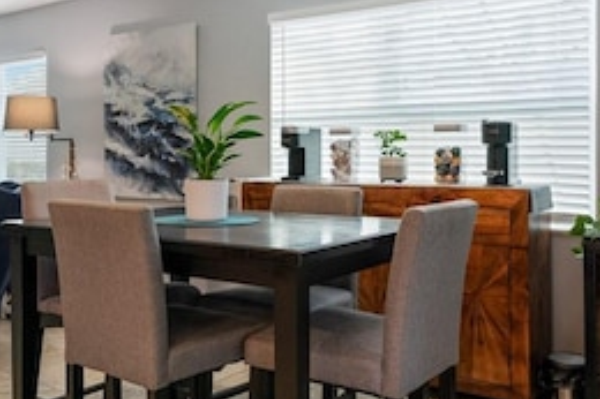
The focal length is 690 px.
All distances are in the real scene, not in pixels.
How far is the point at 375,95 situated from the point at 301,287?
251 cm

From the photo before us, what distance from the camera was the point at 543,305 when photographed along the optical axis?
10.8ft

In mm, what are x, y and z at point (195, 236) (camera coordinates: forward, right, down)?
(1977, -310, 106)

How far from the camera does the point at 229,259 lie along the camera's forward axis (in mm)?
1827

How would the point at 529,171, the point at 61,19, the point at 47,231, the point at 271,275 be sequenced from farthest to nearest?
the point at 61,19 > the point at 529,171 > the point at 47,231 > the point at 271,275

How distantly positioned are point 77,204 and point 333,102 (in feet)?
8.39

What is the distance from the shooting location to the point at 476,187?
3.11m

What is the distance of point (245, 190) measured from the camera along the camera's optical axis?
3708 mm

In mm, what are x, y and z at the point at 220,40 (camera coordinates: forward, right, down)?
(4663, -558, -1096)

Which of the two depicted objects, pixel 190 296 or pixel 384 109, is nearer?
pixel 190 296

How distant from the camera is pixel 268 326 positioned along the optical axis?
2.08 m

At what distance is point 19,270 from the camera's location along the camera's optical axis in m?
2.31

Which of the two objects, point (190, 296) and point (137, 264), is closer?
point (137, 264)

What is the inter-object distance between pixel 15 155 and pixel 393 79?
380 centimetres

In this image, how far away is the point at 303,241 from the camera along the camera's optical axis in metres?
1.88

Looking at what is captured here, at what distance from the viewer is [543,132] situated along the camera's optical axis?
11.6ft

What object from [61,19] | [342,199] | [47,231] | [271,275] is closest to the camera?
[271,275]

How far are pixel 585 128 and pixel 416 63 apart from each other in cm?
95

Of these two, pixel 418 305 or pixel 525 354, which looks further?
pixel 525 354

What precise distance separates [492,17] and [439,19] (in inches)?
11.5

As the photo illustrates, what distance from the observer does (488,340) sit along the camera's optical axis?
123 inches

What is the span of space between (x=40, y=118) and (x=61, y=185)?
2.73 m

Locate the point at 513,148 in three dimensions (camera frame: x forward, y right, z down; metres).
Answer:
(3.37, 1.01, -0.25)
